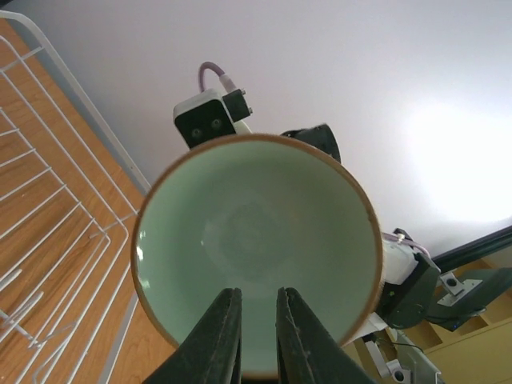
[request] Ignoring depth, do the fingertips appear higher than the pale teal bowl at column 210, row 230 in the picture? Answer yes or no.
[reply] no
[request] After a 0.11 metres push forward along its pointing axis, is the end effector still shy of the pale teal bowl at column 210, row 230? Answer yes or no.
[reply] no
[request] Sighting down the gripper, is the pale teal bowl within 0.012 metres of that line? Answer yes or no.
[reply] no
